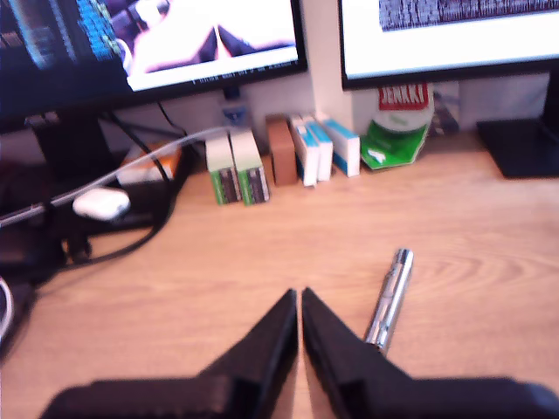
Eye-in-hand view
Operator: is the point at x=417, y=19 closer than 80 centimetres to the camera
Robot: Yes.
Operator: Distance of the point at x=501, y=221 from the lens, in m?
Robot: Relative to the camera, the point at x=501, y=221 sits at a depth of 0.38 metres.
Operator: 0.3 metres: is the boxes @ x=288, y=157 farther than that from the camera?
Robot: Yes.
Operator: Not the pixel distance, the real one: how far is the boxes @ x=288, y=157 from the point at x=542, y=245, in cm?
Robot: Taking depth into account, the boxes @ x=288, y=157 and the point at x=542, y=245 are 28 centimetres apart.
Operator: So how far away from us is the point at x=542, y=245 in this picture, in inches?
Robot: From where the picture was taken, the point at x=542, y=245 is about 14 inches away.
